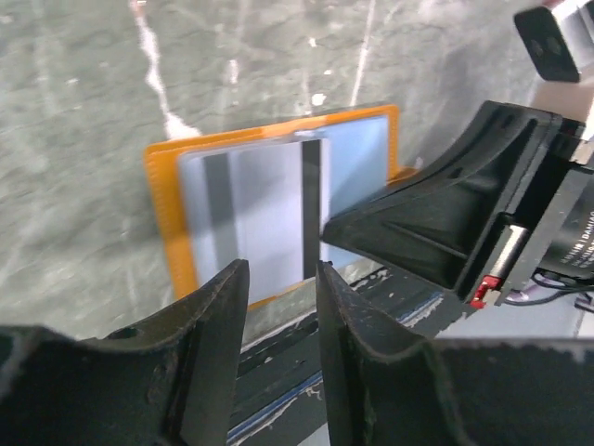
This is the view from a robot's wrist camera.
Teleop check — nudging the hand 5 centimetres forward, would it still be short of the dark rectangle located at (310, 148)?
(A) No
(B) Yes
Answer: (B)
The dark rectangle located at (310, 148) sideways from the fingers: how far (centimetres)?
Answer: 0.5 centimetres right
